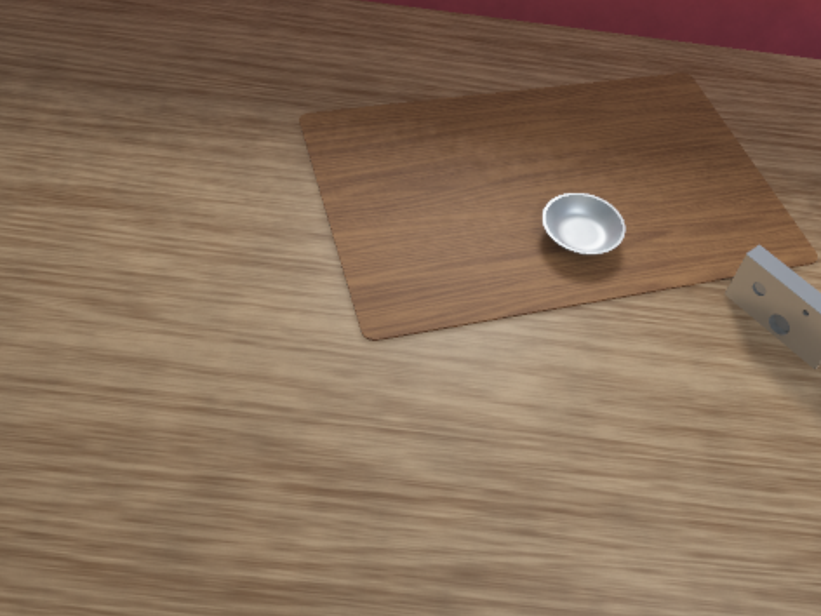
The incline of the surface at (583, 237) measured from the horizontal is 0 deg.
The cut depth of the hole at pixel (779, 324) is 1cm.
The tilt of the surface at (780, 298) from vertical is 0 deg.
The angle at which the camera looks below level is 51 deg.
